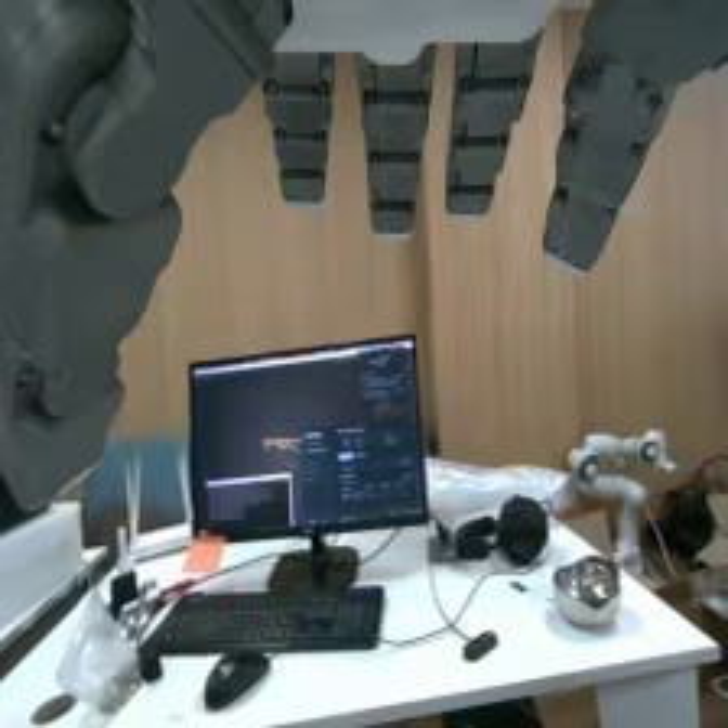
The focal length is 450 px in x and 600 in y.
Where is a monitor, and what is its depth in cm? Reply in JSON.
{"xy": [313, 443], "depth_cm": 103.5}
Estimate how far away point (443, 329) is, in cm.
253.8
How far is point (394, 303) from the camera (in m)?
2.782
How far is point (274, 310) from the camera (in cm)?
274.5
